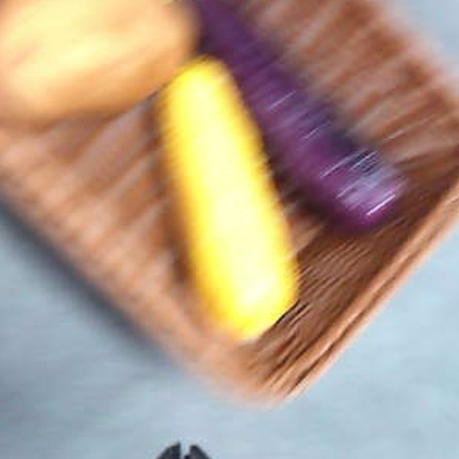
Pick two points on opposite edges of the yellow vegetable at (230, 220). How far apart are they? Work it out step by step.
Physical size ≈ 15.3 cm
Edges: (186, 66), (262, 332)
Size in the image = sqrt((262 - 186)^2 + (332 - 66)^2) = 277 px
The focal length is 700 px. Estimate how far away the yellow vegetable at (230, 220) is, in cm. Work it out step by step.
Depth = focal length * physical size / size in the image = 700 * 15.3 / 277 = 38.7 cm
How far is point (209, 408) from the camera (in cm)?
40.3
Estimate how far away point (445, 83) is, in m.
0.393
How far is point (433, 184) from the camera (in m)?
0.388
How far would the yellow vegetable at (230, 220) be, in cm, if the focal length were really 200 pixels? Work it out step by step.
Depth = focal length * physical size / size in the image = 200 * 15.3 / 277 = 11.0 cm
